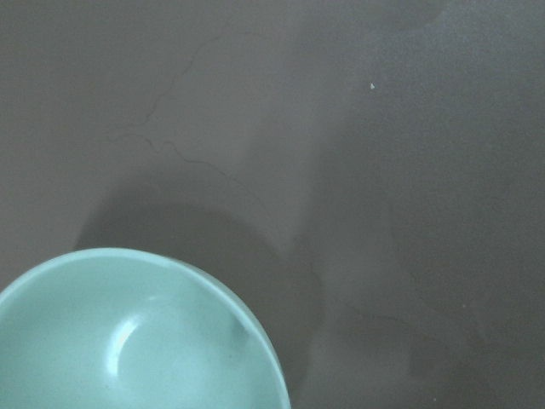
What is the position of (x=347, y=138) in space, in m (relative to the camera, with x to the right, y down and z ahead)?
(0.037, -0.032, 0.192)

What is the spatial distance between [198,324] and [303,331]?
0.051 meters

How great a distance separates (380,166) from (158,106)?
0.117 m

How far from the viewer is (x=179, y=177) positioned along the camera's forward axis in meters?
0.204

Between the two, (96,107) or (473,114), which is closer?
(473,114)

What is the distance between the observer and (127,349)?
0.192 metres

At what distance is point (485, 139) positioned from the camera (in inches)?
7.20

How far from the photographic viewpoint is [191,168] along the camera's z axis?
0.665 ft

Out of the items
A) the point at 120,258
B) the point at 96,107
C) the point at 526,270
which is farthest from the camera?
the point at 96,107

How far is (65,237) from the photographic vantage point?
21.2cm

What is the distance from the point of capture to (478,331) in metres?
0.182

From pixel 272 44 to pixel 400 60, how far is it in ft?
0.208

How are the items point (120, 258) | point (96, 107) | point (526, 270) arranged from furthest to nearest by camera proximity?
point (96, 107), point (526, 270), point (120, 258)

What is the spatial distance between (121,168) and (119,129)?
20mm

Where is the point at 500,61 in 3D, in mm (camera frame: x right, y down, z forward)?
(106, -66, 182)

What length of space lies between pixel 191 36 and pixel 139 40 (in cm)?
2.9

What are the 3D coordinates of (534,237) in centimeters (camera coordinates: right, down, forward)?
(12.0, 1.6, 17.9)

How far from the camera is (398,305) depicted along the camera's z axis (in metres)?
0.187

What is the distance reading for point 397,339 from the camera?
7.36 inches

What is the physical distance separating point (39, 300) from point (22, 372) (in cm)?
3.6

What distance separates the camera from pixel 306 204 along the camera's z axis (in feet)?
0.637

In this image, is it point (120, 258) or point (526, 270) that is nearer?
point (120, 258)

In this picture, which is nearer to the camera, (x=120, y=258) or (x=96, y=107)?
(x=120, y=258)
